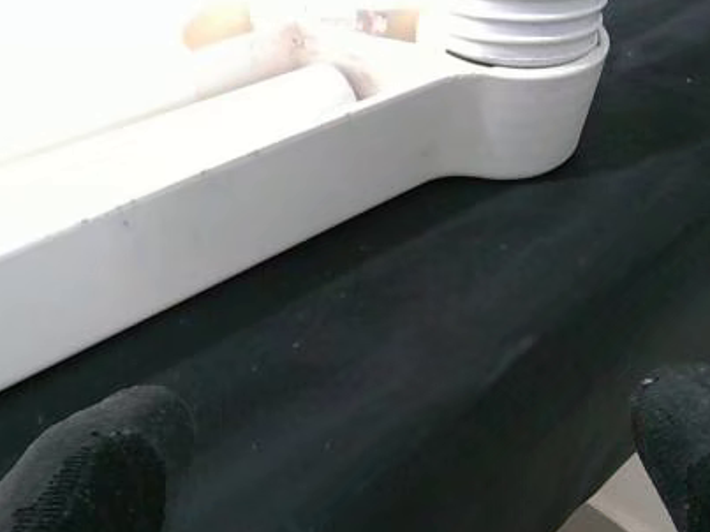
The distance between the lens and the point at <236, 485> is 15 centimetres.
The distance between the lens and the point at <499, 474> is 17 centimetres.
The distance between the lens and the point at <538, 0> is 19 centimetres.
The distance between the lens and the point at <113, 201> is 16 centimetres.
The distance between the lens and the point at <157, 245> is 16 centimetres.
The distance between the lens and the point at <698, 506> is 8 centimetres.
